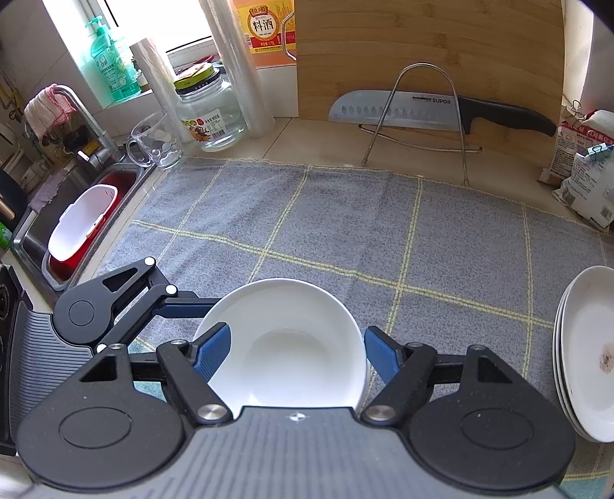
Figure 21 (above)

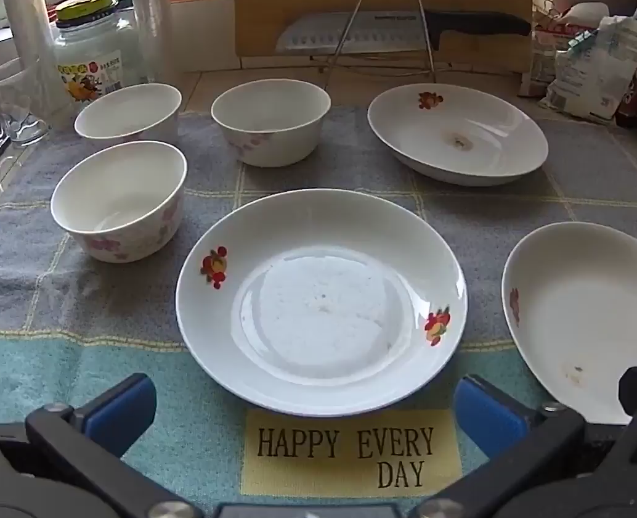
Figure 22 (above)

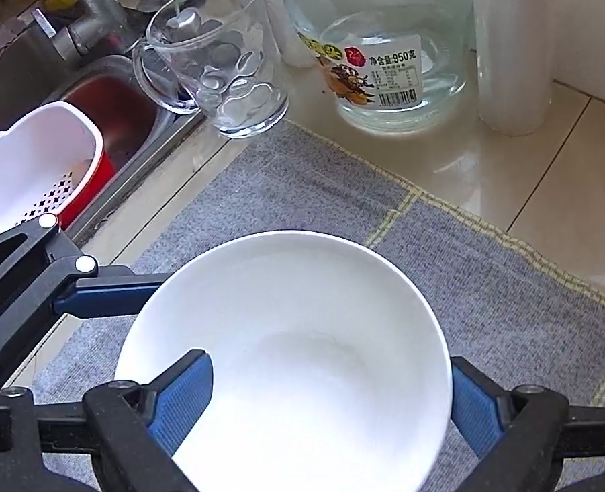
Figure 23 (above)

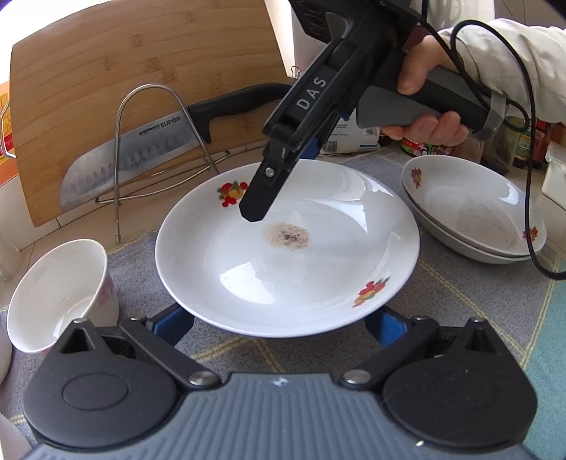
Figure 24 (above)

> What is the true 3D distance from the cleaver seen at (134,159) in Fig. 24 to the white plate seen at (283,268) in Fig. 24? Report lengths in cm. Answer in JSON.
{"answer_cm": 19.6}
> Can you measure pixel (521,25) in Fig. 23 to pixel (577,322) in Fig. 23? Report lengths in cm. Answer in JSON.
{"answer_cm": 15.5}
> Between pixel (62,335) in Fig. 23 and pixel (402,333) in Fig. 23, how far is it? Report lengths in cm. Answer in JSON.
{"answer_cm": 25.4}
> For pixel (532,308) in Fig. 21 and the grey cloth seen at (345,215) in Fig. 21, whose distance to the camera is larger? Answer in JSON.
{"answer": "grey cloth seen at (345,215) in Fig. 21"}
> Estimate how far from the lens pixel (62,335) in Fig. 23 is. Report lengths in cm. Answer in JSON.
{"answer_cm": 30.4}
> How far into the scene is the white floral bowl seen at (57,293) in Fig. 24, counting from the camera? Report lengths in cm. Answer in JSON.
{"answer_cm": 16.4}
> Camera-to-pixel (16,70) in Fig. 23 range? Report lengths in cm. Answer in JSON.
{"answer_cm": 72.8}
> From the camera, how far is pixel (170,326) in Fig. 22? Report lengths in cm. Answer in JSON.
{"answer_cm": 29.3}
